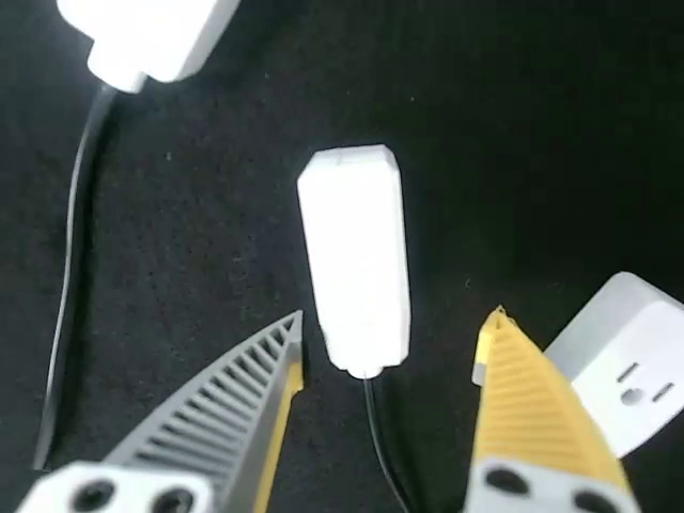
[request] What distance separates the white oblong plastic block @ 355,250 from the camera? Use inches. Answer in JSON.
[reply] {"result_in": 4.0}
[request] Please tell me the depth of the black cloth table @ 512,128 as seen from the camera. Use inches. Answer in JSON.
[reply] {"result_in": 4.8}
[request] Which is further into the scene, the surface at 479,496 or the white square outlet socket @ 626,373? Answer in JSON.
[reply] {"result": "white square outlet socket @ 626,373"}
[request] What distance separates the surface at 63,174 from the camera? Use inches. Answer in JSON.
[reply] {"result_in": 5.2}
